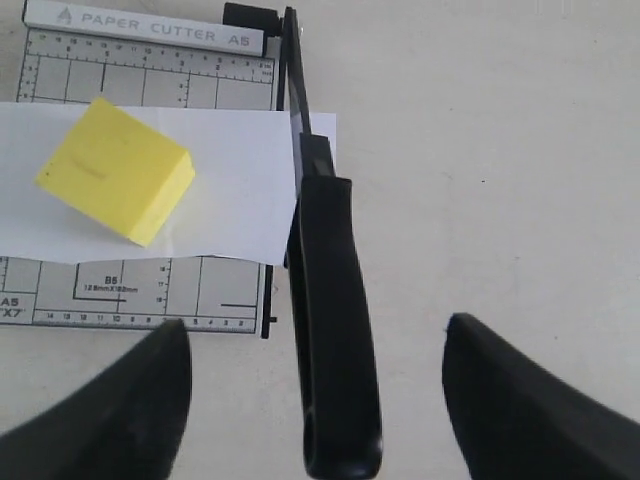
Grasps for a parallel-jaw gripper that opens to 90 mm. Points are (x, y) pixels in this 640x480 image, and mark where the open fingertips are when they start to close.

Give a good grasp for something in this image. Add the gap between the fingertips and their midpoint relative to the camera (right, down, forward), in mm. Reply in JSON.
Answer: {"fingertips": [[75, 230], [171, 129]], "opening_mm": 83, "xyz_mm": [-120, -25, 306]}

